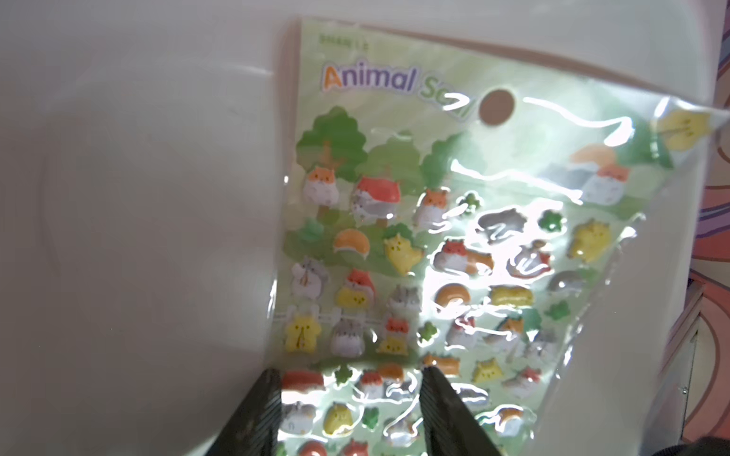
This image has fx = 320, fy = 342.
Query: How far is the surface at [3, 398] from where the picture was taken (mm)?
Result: 66
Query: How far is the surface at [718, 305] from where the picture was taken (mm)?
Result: 423
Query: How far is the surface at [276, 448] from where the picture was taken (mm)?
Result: 93
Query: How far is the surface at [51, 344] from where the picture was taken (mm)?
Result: 68
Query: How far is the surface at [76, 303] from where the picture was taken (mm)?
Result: 69
